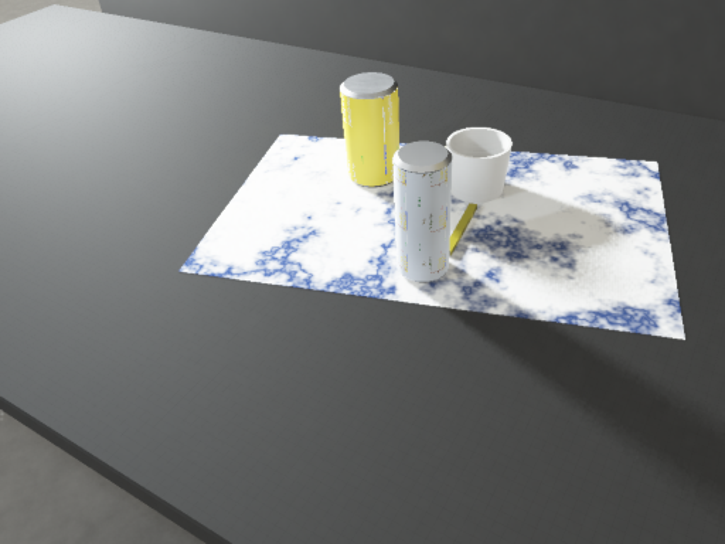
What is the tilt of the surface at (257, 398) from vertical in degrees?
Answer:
90°
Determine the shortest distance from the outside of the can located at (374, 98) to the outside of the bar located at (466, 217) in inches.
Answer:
4 in
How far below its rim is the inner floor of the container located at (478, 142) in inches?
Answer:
2 in
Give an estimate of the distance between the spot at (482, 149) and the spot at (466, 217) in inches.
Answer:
4 in
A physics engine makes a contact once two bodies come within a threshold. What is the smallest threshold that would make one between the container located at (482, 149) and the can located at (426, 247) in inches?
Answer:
4 in
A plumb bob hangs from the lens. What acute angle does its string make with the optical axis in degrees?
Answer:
50°
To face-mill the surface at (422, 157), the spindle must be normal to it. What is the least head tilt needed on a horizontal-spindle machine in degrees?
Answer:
90°
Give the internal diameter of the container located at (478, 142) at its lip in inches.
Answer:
3 in
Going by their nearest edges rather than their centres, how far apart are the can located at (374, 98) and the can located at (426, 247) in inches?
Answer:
5 in
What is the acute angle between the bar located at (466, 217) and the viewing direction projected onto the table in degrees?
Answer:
28°
